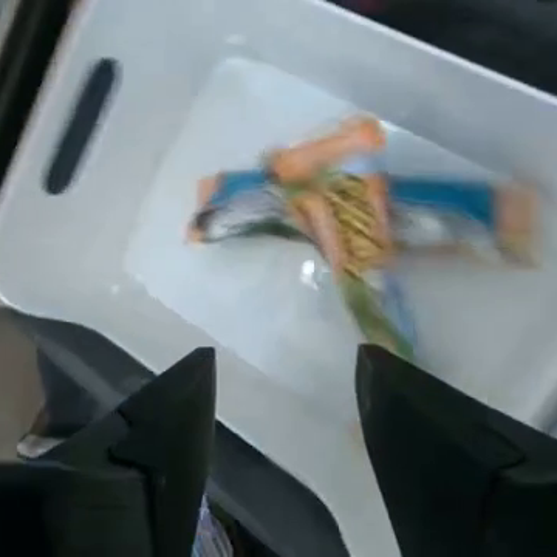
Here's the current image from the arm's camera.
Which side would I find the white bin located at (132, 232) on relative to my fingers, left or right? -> Left, as far as I can tell.
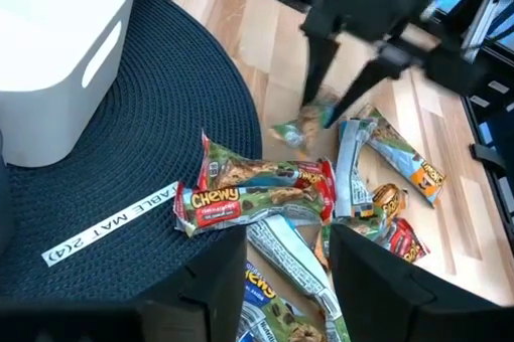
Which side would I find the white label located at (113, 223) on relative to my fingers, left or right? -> Left, as far as I can tell.
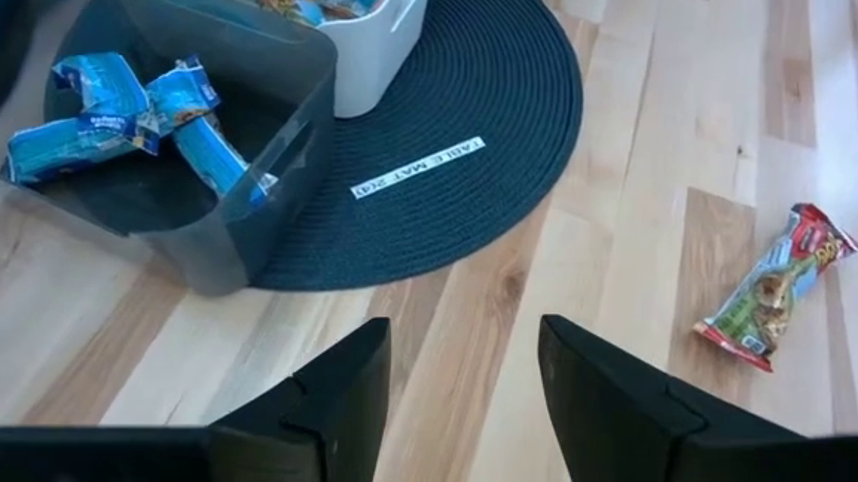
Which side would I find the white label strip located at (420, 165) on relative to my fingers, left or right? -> Left, as far as I can tell.
